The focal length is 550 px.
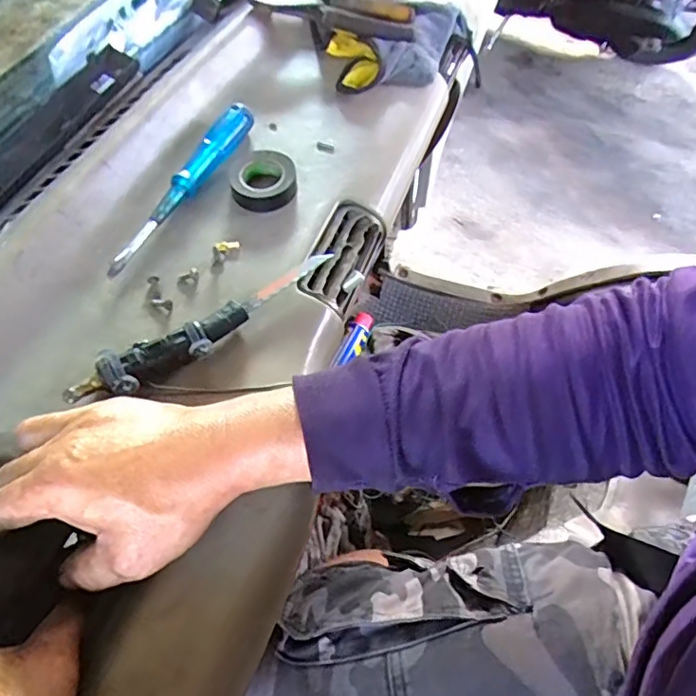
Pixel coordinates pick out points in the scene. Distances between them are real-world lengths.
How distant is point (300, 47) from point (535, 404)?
0.431m

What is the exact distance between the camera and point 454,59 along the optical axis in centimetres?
58.2

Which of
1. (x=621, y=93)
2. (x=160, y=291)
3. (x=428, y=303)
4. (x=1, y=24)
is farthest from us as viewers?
(x=621, y=93)

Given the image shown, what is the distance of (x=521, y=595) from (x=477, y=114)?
185.4cm

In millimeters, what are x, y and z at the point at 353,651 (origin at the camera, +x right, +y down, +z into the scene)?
(4, 208, 379)

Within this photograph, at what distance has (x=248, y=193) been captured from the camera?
17.14 inches

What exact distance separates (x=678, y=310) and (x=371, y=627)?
0.283m

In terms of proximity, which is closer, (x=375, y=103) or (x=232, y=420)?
(x=232, y=420)

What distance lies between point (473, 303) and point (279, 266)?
2.459 feet

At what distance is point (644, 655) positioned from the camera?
35.9 centimetres

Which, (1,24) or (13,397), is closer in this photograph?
(13,397)

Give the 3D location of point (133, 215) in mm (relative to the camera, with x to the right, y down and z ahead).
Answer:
(-174, -107, 450)

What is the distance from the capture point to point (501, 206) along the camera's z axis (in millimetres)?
1915

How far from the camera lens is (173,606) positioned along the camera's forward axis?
0.297 m

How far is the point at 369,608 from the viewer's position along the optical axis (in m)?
0.400

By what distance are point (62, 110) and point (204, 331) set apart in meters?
0.263

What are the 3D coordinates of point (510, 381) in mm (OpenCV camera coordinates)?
(85, 18, 290)

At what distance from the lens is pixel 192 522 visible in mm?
289

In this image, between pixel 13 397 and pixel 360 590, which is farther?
pixel 360 590

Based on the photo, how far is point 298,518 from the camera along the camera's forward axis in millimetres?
337

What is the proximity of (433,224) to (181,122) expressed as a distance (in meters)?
1.482

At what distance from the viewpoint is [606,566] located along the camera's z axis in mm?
409

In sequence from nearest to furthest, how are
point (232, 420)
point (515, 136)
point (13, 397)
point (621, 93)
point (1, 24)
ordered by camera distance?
point (232, 420) → point (13, 397) → point (1, 24) → point (515, 136) → point (621, 93)
